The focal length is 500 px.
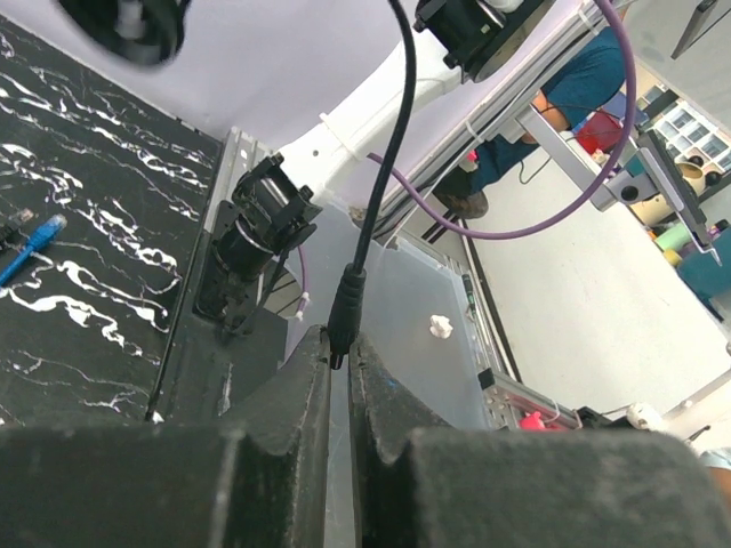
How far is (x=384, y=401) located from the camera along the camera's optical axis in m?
0.09

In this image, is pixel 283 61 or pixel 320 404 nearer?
pixel 320 404

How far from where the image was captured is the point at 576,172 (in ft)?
2.56

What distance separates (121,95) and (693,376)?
242.5 centimetres

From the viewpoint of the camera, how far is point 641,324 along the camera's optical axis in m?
2.41

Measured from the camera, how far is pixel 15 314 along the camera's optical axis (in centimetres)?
38.3

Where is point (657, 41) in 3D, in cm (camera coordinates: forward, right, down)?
(317.4, 184.3, -146.8)

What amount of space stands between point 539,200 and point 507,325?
768 millimetres

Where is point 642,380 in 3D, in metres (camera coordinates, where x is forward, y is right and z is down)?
(2.298, 1.272, 0.492)

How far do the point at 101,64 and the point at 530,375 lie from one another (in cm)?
249.2

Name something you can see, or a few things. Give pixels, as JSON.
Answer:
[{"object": "blue network cable", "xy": [10, 271]}]

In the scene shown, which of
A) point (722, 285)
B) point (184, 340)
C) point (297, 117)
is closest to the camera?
point (184, 340)

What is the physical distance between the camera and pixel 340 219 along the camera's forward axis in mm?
849

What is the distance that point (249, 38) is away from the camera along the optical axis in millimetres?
686

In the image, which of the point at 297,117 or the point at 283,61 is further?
the point at 297,117

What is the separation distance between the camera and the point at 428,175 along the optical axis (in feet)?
2.72

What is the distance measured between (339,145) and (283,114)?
324 mm

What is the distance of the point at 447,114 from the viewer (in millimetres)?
790
